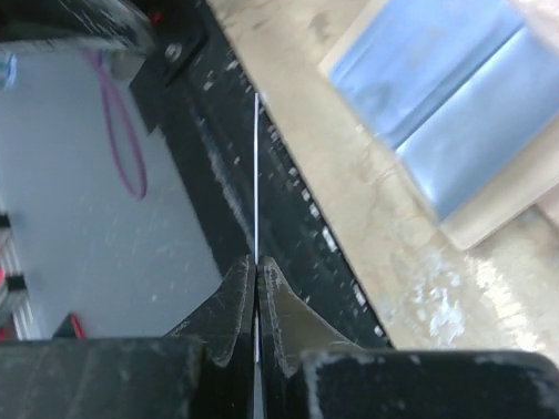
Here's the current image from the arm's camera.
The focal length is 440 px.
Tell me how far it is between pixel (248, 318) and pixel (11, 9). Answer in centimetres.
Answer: 16 centimetres
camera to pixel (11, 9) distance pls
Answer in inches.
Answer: 6 inches
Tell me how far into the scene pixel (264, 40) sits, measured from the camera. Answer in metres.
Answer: 0.34 metres
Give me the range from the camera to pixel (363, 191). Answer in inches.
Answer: 11 inches
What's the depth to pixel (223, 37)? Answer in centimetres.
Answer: 36 centimetres
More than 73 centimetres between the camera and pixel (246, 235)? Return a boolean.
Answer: false
